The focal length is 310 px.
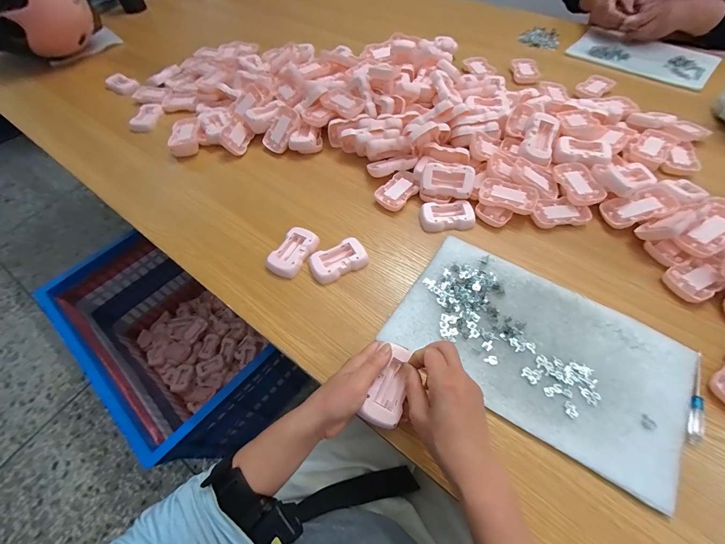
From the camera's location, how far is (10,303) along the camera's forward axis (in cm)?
124.4

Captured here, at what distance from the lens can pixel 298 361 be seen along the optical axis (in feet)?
1.33

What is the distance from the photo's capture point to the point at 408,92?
62.3cm

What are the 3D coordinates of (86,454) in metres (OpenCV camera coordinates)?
(-0.850, 0.561, 0.965)

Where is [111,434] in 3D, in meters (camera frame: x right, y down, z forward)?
(-0.803, 0.520, 1.001)

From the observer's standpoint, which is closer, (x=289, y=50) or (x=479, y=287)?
(x=479, y=287)

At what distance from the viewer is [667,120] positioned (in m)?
0.58

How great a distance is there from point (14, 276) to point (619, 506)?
80.99 inches

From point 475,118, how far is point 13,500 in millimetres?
1567

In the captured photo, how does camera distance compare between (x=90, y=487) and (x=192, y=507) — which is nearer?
(x=192, y=507)

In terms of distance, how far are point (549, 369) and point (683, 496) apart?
15.7 centimetres

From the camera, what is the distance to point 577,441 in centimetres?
33.8

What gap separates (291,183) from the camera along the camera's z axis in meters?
0.58

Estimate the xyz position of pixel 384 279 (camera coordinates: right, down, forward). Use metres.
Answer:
(0.032, 0.012, 0.467)

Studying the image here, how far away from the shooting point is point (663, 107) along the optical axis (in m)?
0.68

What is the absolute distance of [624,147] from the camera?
0.56 metres

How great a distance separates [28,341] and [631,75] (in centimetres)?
202.8

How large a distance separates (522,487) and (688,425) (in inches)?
7.97

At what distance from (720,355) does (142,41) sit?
4.955ft

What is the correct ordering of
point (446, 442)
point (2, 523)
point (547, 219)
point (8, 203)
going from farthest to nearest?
1. point (8, 203)
2. point (2, 523)
3. point (547, 219)
4. point (446, 442)

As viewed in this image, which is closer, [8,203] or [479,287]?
[479,287]

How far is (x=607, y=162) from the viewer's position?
1.716 ft

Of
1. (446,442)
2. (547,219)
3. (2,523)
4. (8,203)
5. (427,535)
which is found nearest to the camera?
(446,442)
